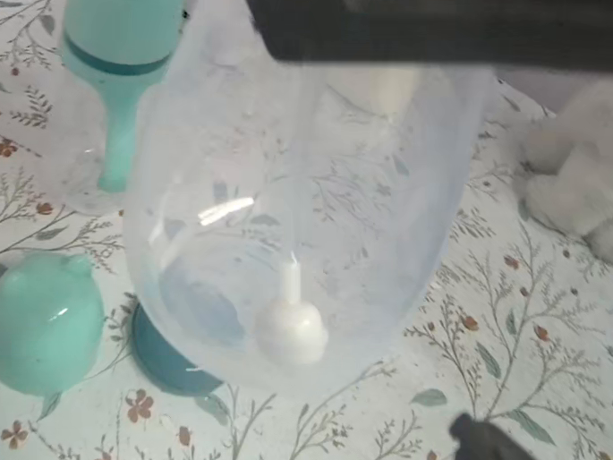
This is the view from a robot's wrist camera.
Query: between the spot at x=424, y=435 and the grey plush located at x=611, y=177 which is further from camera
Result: The grey plush located at x=611, y=177, by depth.
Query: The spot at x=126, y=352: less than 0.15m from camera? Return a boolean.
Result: false
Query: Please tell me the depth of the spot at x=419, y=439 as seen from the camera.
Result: Estimated at 0.407m.
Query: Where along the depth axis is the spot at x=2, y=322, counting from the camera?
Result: 0.307m or so.
